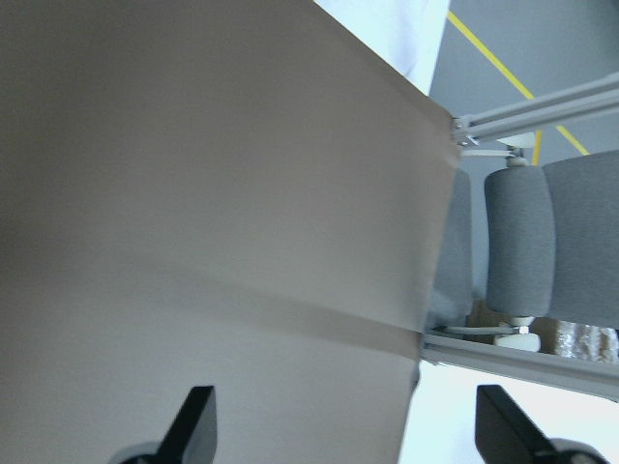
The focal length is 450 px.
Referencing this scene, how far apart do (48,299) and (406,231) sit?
1.234ft

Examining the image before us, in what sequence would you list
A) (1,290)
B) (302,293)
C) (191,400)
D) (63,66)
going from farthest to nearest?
(302,293), (63,66), (1,290), (191,400)

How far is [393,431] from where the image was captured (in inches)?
19.71

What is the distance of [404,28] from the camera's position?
0.635 metres

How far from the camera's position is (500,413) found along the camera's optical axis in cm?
12.2

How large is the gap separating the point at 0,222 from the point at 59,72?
4.63 inches

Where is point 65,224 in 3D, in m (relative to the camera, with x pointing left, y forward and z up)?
(0.175, 0.318, 0.004)

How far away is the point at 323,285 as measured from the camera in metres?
0.450

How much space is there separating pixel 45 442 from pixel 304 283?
23.8cm

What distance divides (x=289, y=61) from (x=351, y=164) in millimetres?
126

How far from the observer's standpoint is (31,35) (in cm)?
31.9

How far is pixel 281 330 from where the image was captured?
0.416 metres

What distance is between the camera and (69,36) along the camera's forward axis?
1.100ft

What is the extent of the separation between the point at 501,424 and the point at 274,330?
30.5 cm

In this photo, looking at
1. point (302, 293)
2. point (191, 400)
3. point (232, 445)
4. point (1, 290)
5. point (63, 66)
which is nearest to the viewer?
point (191, 400)

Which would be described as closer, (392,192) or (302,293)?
(302,293)

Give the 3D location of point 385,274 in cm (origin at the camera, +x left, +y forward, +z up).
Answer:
(-8.5, 50.6, -4.9)

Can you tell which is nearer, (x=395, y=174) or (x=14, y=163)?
(x=14, y=163)

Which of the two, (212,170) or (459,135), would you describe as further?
(459,135)

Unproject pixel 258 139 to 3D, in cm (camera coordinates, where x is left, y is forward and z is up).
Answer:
(5.0, 42.6, 8.7)

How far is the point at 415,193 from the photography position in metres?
0.554

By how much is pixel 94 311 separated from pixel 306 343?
0.632 ft

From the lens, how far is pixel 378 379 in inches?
19.24
